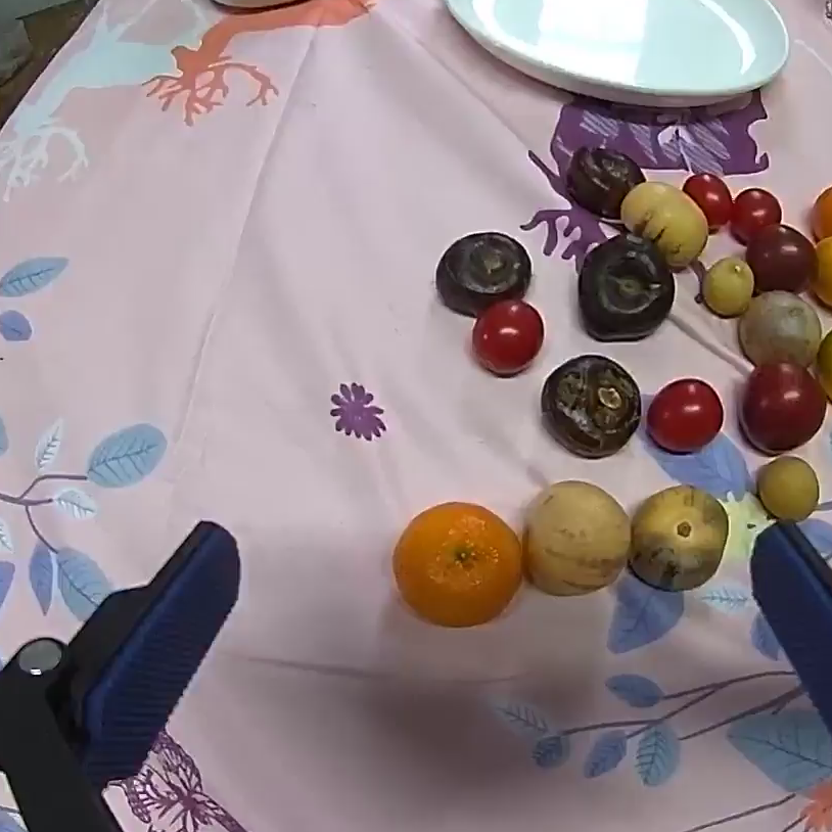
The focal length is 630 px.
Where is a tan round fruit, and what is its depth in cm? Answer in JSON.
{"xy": [575, 543], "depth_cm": 21.0}
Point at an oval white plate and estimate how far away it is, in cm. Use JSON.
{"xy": [598, 12], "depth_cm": 42.7}
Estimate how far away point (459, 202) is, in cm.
32.8
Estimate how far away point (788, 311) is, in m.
0.270
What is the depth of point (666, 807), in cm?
18.7
